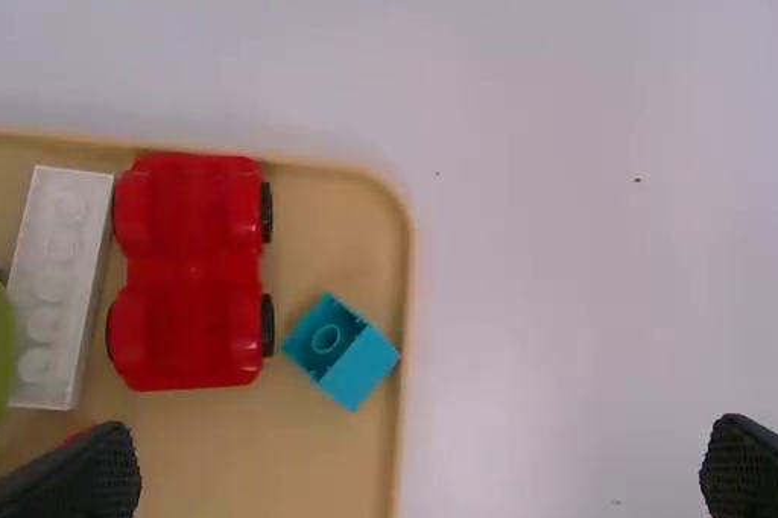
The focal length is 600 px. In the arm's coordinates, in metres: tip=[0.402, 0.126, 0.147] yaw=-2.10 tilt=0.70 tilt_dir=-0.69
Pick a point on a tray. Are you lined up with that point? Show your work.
Tray: pixel (391, 468)
Going straight down, the gripper lands at: (370, 405)
Error right in the image ≈ 0.010 m
Error up in the image ≈ -0.027 m
Image right, in the arm's axes = (cos(yaw), sin(yaw)) = (cos(-2.10), sin(-2.10)) = (-0.505, -0.863)
Image up, in the arm's axes = (-sin(yaw), cos(yaw)) = (0.863, -0.505)
Move = error right × image right + error up × image up = 0.010 × (-0.505, -0.863) + (-0.027) × (0.863, -0.505) = (-0.028, 0.005) m
Goal = tip + move = (0.402, 0.126) + (-0.028, 0.005) = (0.374, 0.131) m
Length of the move = √((-0.028)² + 0.005²) = 0.028 m
Lined up (within 0.02 m)? 0.028 ≥ 0.02, so no
